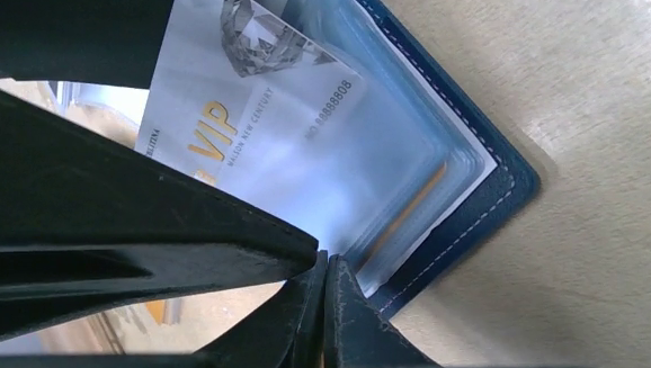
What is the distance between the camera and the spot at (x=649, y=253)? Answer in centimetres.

9.5 centimetres or so.

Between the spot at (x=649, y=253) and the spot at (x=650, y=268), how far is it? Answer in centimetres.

It comes to 0.3 centimetres.

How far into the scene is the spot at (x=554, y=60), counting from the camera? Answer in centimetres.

Approximately 10.0 centimetres.

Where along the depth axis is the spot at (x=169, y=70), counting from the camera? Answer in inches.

5.5 inches from the camera.

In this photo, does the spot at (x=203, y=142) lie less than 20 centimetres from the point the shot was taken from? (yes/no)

yes

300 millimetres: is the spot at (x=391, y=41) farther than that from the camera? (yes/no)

no

